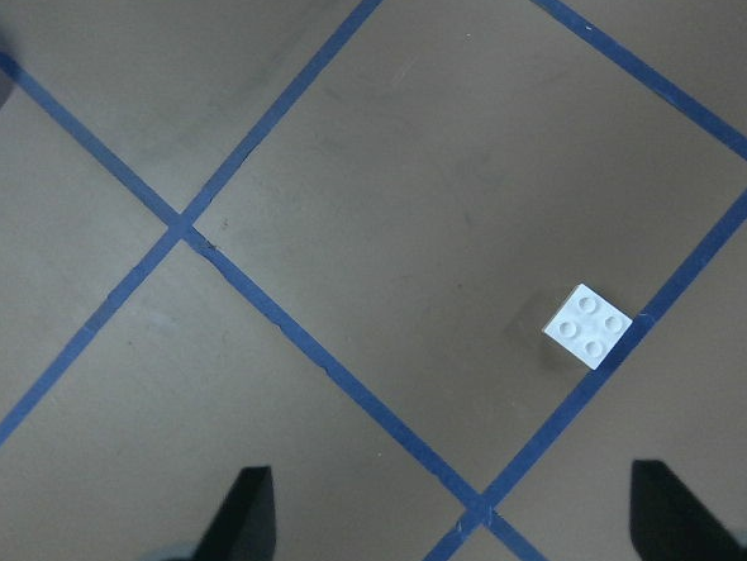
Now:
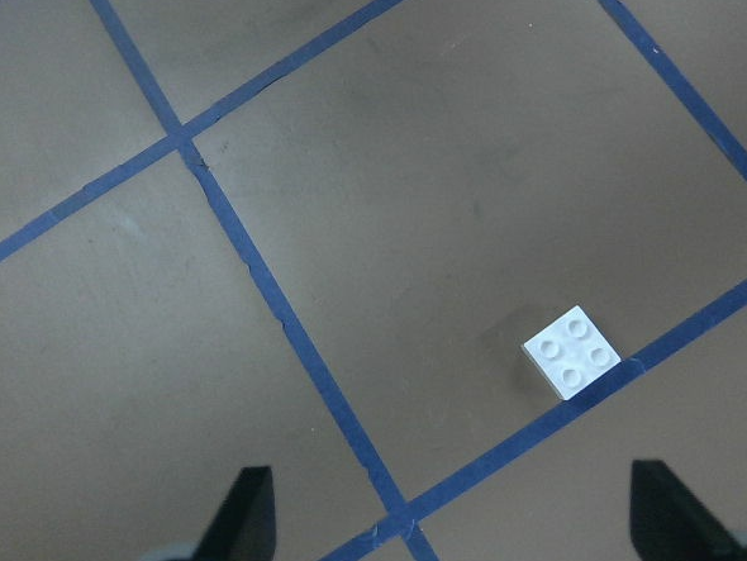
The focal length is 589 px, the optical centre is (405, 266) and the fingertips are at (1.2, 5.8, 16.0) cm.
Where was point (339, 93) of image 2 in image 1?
[313, 145]
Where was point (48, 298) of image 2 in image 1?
[109, 404]
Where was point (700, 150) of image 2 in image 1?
[653, 109]
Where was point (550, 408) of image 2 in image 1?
[582, 378]
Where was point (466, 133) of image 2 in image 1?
[439, 151]
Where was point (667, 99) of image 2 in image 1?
[611, 70]
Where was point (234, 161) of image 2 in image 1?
[238, 234]
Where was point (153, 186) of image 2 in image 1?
[171, 278]
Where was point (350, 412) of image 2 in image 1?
[407, 430]
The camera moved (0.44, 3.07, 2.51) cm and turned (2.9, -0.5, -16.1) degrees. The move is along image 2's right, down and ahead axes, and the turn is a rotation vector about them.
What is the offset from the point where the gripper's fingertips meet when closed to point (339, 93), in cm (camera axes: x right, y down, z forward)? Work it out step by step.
Match in image 1: (313, 145)
Lens distortion: small
Corrected for the turn = (313, 145) rotated by (-2.9, 0.5, 16.1) degrees = (352, 156)
Parallax in y = 156 - 93 = 63 px
Pixels from centre = 156 - 266 = -110 px
Depth = (focal length × move down - pixels from centre × move ahead) / parallax = (589 × 3.07 - (-110) × 2.51) / 63 = (1808.23 - (-276.1)) / 63 = 2084.33 / 63 = 33.1 cm
Right of the camera = (x - centre x) × depth / focal length = (339 - 405) × 33.1 / 589 = -3.7 cm
Down from the camera = (y - centre y) × depth / focal length = (93 - 266) × 33.1 / 589 = -9.7 cm
From the fingertips = (right, down, depth) - fingertips = (-3.7, -9.7, 33.1) - (1.2, 5.8, 16.0) = (-4.9, -15.5, 17.1) cm
Between the fingers? no
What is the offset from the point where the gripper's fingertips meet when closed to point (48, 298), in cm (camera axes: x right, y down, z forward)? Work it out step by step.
Match in image 1: (109, 404)
Lens distortion: small
Corrected for the turn = (109, 404) rotated by (-2.9, 0.5, 16.1) degrees = (82, 347)
Parallax in y = 347 - 298 = 49 px
Pixels from centre = 347 - 266 = 81 px
Depth = (focal length × move down - pixels from centre × move ahead) / parallax = (589 × 3.07 - 81 × 2.51) / 49 = (1808.23 - 203.31) / 49 = 1604.92 / 49 = 32.8 cm
Right of the camera = (x - centre x) × depth / focal length = (48 - 405) × 32.8 / 589 = -19.9 cm
Down from the camera = (y - centre y) × depth / focal length = (298 - 266) × 32.8 / 589 = 1.8 cm
From the fingertips = (right, down, depth) - fingertips = (-19.9, 1.8, 32.8) - (1.2, 5.8, 16.0) = (-21.1, -4.0, 16.8) cm
Between the fingers? no
